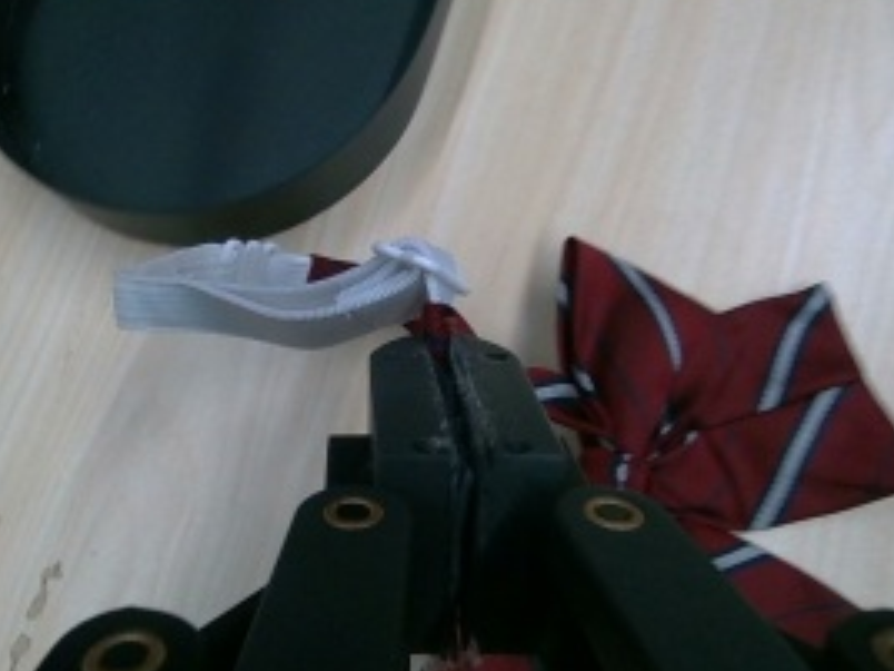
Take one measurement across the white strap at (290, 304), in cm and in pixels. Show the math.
Actual size ≈ 2.0 cm
Edge pixels: (289, 254), (291, 344)
Apparent size = √((291 - 289)² + (344 - 254)²) = 90 px
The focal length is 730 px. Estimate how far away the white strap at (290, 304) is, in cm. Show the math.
Distance = focal length · actual size / apparent size = 730 · 2.0 / 90 = 16.2 cm
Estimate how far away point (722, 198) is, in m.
0.220
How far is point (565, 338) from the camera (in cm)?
20.9
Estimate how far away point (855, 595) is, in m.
0.197
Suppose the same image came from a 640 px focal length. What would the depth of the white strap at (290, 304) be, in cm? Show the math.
Distance = focal length · actual size / apparent size = 640 · 2.0 / 90 = 14.2 cm
